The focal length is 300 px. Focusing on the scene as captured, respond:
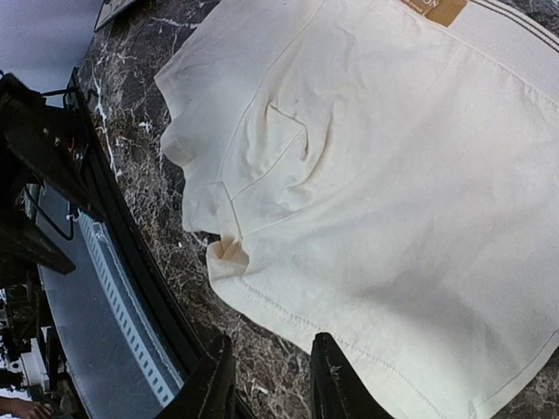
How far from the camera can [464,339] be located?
0.115m

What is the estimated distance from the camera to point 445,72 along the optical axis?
12.3 cm

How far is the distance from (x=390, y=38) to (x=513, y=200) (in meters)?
0.106

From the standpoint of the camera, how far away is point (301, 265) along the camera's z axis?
0.164 m

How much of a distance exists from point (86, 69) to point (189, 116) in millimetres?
398

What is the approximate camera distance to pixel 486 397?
10.3 cm

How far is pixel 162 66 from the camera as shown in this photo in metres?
0.273

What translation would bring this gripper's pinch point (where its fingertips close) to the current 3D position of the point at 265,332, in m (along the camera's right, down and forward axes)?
(-0.004, 0.029, 0.092)

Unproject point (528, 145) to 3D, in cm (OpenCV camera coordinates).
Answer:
(11.8, -2.9, 10.0)

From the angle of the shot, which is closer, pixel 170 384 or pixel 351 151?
pixel 351 151

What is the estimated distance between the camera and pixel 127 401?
0.315 metres

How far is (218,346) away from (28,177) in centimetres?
18.9

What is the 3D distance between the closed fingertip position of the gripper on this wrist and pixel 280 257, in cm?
7.7

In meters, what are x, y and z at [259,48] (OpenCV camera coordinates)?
(-0.008, -0.116, 0.195)

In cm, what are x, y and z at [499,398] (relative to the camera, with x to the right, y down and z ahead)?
(11.5, 9.5, 9.9)

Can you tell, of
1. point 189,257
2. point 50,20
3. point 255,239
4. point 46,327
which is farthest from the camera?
point 46,327

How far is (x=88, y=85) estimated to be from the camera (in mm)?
425

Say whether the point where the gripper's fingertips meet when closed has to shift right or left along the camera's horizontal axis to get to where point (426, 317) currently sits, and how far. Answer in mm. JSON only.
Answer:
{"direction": "right", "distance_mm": 76}

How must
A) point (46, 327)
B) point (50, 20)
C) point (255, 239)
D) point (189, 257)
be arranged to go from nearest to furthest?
point (255, 239), point (189, 257), point (50, 20), point (46, 327)

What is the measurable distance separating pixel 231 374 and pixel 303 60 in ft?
0.572

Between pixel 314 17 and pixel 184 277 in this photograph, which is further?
pixel 184 277

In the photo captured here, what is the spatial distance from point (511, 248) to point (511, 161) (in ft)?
0.131

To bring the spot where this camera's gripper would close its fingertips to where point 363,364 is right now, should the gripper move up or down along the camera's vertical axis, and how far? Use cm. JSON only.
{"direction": "down", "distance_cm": 3.3}

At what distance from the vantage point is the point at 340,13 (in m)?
0.156

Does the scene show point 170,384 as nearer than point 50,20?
Yes

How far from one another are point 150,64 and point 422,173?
29.8 centimetres

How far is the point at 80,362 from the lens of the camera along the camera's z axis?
436mm
